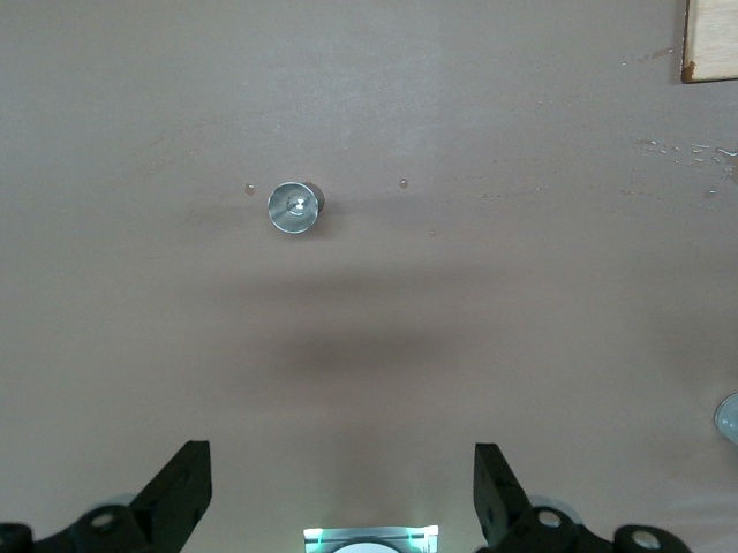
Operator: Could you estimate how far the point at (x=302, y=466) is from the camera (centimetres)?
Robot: It's about 62.5 centimetres away.
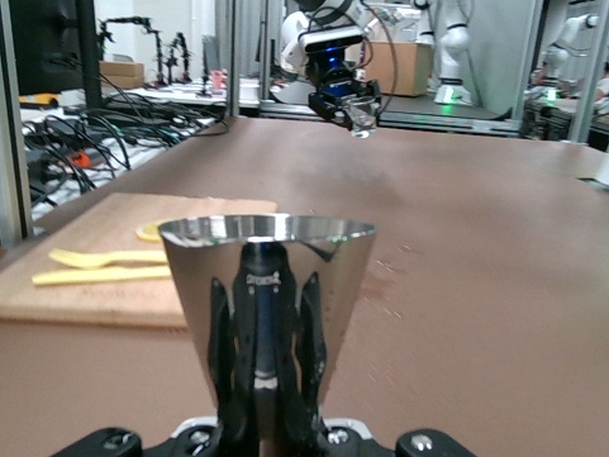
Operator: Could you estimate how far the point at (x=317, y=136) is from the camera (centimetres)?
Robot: It's about 142.0 centimetres away.
